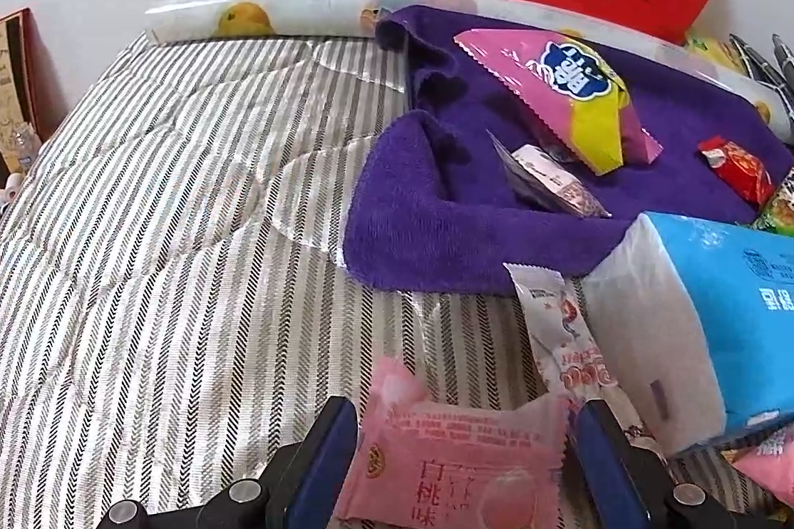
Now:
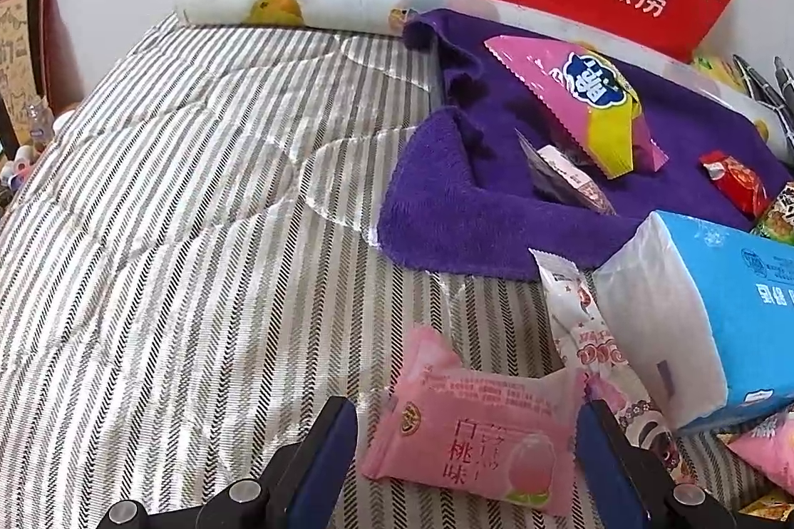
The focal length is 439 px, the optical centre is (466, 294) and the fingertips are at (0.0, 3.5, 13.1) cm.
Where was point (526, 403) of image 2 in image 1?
[499, 440]
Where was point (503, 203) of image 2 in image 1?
[475, 214]
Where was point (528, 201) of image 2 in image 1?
[502, 211]
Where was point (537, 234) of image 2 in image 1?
[513, 246]
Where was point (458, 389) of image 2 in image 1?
[424, 428]
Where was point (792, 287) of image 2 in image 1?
out of view
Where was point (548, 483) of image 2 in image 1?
[529, 519]
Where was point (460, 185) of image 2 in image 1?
[426, 197]
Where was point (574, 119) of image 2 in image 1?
[555, 114]
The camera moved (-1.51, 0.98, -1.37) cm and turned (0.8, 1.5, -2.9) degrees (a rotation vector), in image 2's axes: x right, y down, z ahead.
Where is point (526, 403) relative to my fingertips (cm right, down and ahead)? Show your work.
Match in image 1: (499, 440)
Lens distortion: small
With the camera's turn undone = (499, 440) rotated by (-0.8, -1.5, 2.9) degrees = (480, 448)
Parallax in x = 480 - 526 = -46 px
Pixels from centre = 480 - 466 = 14 px
Depth = (focal length × move right - pixels from centre × move ahead) / parallax = (439 × (-1.51) - 14 × (-1.37)) / (-46) = (-662.89 - (-19.18)) / (-46) = -643.71 / (-46) = 14.0 cm
Right of the camera = (x - centre x) × depth / focal length = (526 - 466) × 14.0 / 439 = 1.9 cm
Down from the camera = (y - centre y) × depth / focal length = (403 - 294) × 14.0 / 439 = 3.5 cm
From the fingertips = (right, down, depth) - fingertips = (1.9, 3.5, 14.0) - (0.0, 3.5, 13.1) = (1.9, 0.0, 0.9) cm
Would the fingertips close on that exact spot? maybe
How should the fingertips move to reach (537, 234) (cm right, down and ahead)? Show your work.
Match in image 1: (513, 246)
Lens distortion: small
With the camera's turn undone = (513, 246) rotated by (-0.8, -1.5, 2.9) degrees = (504, 254)
Parallax in x = 504 - 537 = -33 px
Pixels from centre = 504 - 466 = 38 px
Depth = (focal length × move right - pixels from centre × move ahead) / parallax = (439 × (-1.51) - 38 × (-1.37)) / (-33) = (-662.89 - (-52.06)) / (-33) = -610.83 / (-33) = 18.5 cm
Right of the camera = (x - centre x) × depth / focal length = (537 - 466) × 18.5 / 439 = 3.0 cm
Down from the camera = (y - centre y) × depth / focal length = (234 - 294) × 18.5 / 439 = -2.5 cm
From the fingertips = (right, down, depth) - fingertips = (3.0, -2.5, 18.5) - (0.0, 3.5, 13.1) = (3.0, -6.0, 5.4) cm
Would the fingertips close on that exact spot? no
